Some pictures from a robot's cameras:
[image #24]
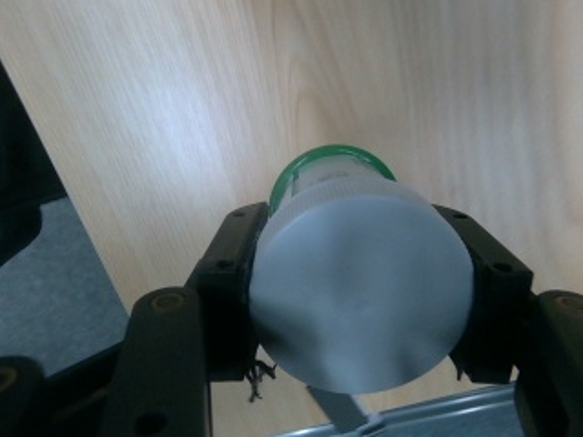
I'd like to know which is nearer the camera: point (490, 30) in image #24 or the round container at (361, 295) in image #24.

the round container at (361, 295) in image #24

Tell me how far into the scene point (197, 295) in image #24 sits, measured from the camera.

About 7.4 cm.

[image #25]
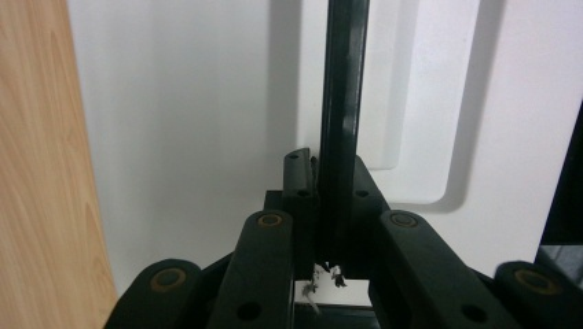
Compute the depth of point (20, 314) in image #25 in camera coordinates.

39.2 cm, roughly.

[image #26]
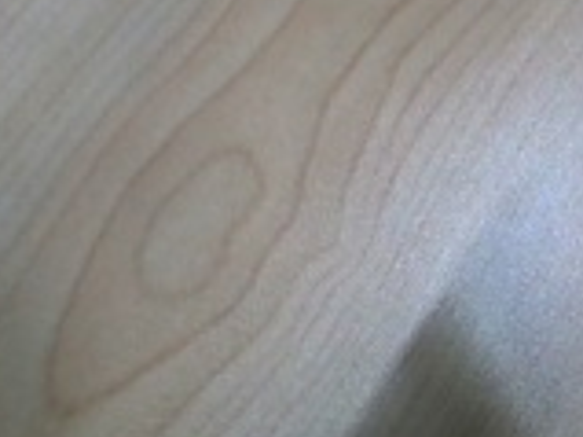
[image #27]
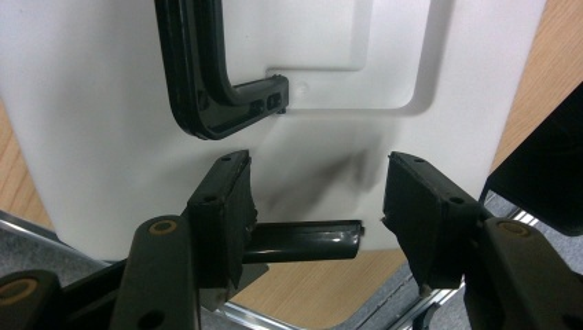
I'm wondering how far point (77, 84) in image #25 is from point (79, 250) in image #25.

19.8 cm or so.

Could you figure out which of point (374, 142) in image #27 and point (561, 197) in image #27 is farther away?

Farther: point (561, 197) in image #27

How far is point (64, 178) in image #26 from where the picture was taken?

Approximately 11.0 cm.

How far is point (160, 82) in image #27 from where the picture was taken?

It's about 8.2 cm away.

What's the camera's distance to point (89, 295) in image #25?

It's roughly 37.5 cm from the lens.

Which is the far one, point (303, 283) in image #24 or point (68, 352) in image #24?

Point (68, 352) in image #24 is the more distant one.

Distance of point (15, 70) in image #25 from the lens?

It's roughly 28.5 cm from the lens.

